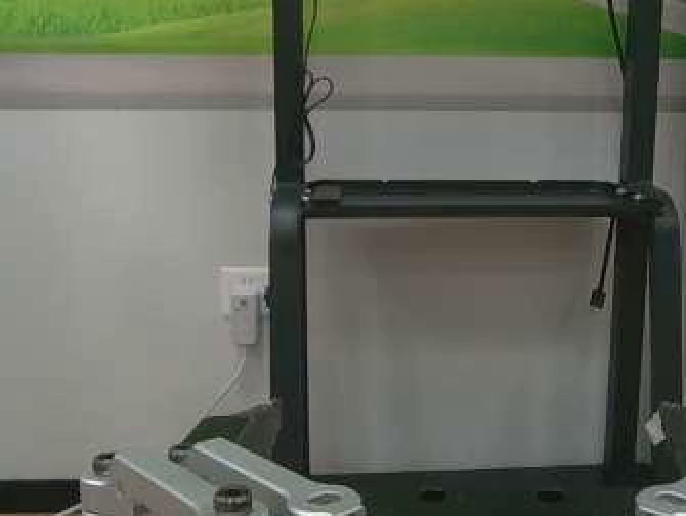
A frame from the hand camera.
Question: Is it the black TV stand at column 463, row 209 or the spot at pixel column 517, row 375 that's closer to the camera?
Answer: The black TV stand at column 463, row 209

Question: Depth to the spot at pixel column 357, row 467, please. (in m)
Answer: 1.41 m

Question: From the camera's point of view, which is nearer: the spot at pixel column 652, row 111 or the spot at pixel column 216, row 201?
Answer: The spot at pixel column 652, row 111

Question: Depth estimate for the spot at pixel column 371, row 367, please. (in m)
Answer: 1.37 m

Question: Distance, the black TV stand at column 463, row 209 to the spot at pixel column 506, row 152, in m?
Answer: 0.32 m

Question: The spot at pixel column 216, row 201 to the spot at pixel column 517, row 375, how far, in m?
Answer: 0.58 m

